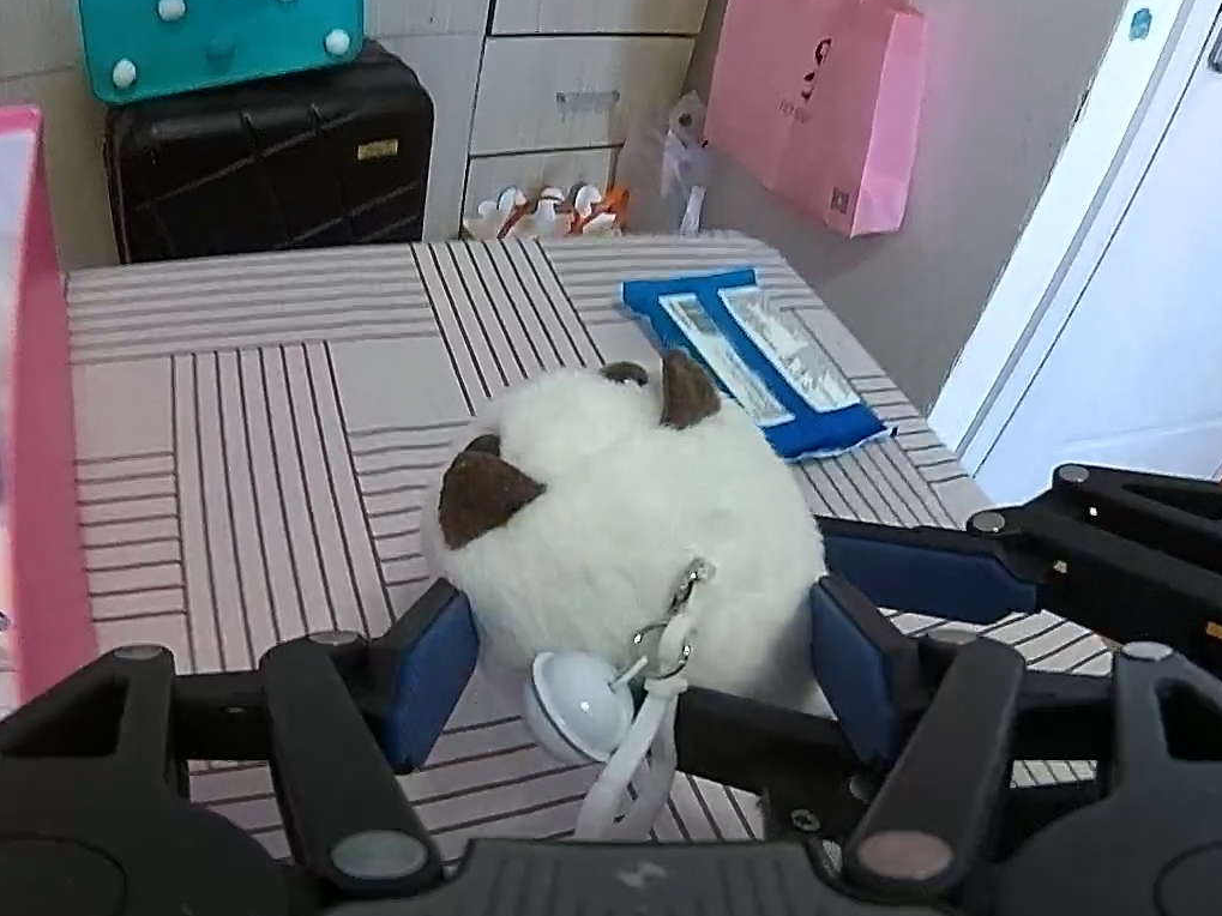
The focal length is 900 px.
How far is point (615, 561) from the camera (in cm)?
14.7
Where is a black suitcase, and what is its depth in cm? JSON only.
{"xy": [307, 160], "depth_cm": 85.8}
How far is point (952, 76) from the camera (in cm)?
88.0
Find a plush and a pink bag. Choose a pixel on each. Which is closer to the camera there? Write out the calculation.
Plush: pixel (587, 489), depth: about 15.1 cm
Pink bag: pixel (820, 56), depth: about 97.2 cm
Compare the depths: 15.1 < 97.2
Answer: plush
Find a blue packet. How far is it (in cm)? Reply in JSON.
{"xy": [721, 317], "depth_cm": 44.0}
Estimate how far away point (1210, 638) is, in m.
0.14
